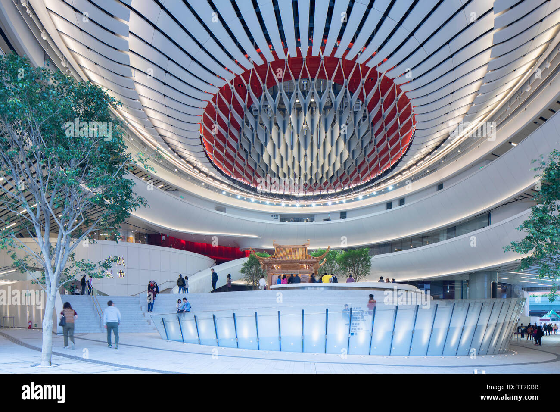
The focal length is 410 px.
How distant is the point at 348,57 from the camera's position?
57.6 ft

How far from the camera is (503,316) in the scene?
15555mm

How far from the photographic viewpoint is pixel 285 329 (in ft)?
44.0

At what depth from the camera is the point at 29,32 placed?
13.1 m

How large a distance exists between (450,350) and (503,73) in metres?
11.4

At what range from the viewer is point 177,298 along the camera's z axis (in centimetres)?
2003

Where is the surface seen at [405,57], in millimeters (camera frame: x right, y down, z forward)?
(5009, -5937, 16391)

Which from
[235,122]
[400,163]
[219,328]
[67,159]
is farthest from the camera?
[400,163]

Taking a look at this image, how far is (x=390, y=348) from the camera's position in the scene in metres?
13.4

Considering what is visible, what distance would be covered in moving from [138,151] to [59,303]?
11.6m

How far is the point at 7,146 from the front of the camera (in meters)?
9.24

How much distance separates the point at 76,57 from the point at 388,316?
15.0 metres

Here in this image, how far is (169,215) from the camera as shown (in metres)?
32.7

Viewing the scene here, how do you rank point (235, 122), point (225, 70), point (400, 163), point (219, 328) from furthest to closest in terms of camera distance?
point (400, 163) > point (235, 122) > point (225, 70) > point (219, 328)

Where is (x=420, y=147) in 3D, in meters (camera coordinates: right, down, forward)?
(8.96, -3.72, 26.17)

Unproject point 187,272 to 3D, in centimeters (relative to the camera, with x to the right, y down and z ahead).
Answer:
(-710, 511, 3156)

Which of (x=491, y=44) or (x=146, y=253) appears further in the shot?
(x=146, y=253)

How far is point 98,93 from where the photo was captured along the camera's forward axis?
9836 millimetres

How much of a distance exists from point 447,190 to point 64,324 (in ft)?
81.2

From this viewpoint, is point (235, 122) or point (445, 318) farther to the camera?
point (235, 122)

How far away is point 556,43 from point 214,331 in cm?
1657

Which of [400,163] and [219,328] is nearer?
[219,328]

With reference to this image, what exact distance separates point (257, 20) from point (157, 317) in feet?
35.6
